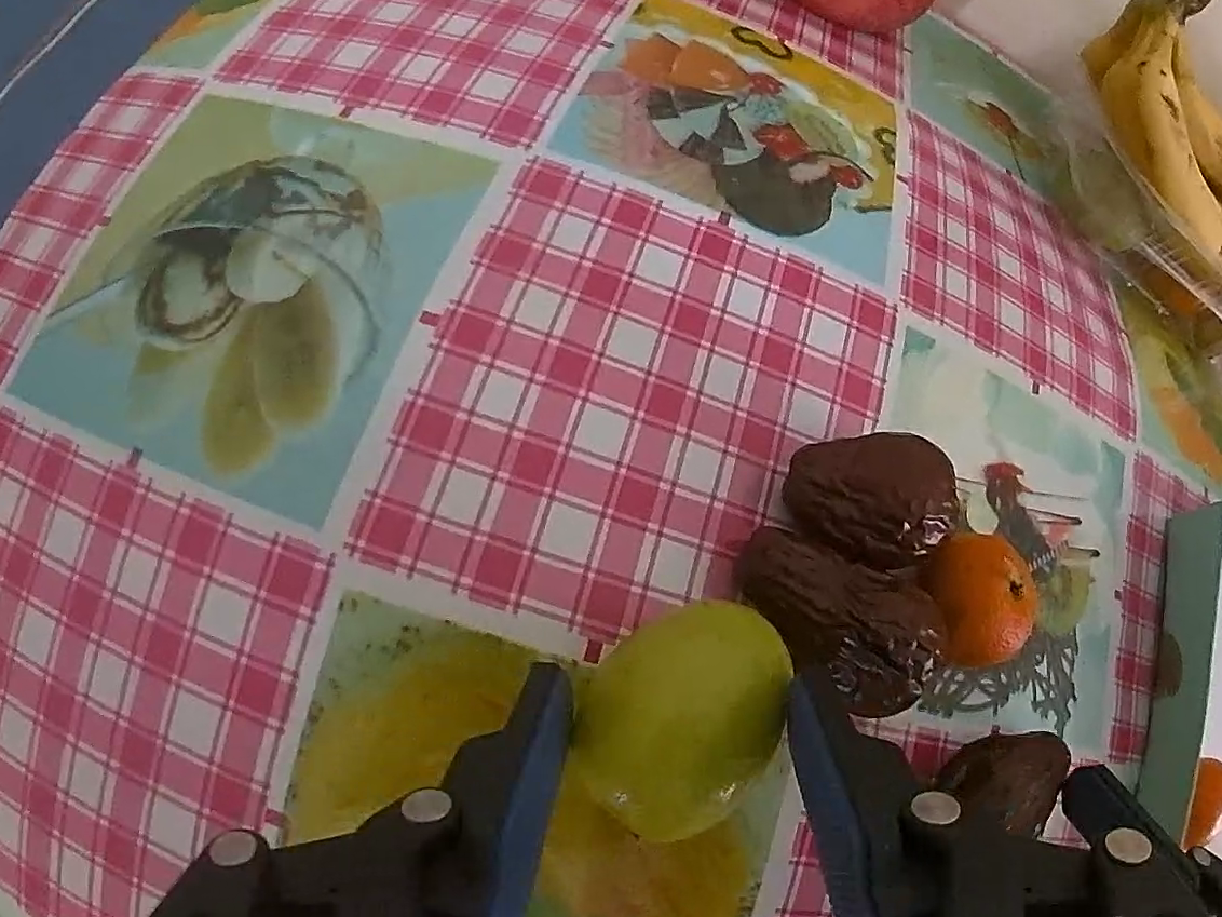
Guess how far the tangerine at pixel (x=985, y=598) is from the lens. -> Around 15.2 centimeters
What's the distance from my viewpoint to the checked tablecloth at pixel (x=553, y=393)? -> Around 15.9 centimeters
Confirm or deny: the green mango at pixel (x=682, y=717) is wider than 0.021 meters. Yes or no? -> Yes
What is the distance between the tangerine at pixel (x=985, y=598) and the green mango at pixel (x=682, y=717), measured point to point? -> Around 8.7 centimeters
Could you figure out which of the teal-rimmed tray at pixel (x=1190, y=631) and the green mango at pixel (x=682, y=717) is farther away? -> The teal-rimmed tray
